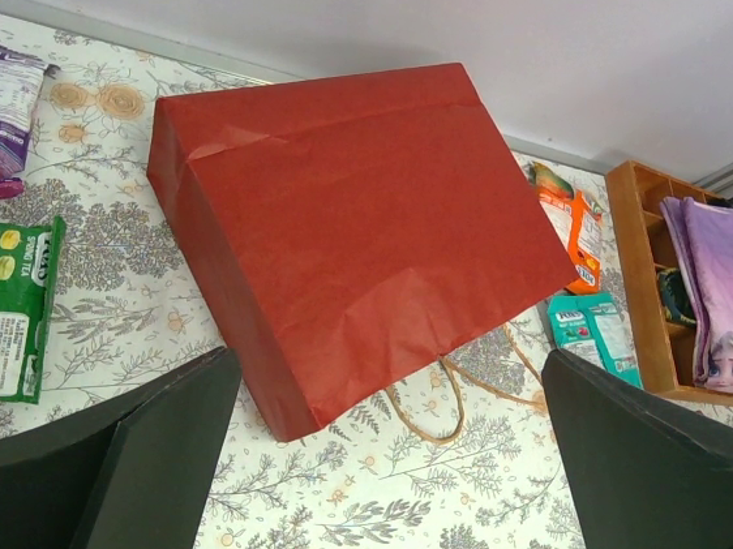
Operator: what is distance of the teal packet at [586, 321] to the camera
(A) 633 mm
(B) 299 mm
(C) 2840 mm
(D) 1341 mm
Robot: (A) 633 mm
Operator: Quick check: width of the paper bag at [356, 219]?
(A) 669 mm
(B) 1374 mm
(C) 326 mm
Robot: (C) 326 mm
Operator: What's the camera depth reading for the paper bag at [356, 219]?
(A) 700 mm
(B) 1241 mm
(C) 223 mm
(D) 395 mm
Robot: (D) 395 mm
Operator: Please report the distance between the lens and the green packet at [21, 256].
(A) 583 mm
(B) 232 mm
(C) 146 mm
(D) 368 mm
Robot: (D) 368 mm
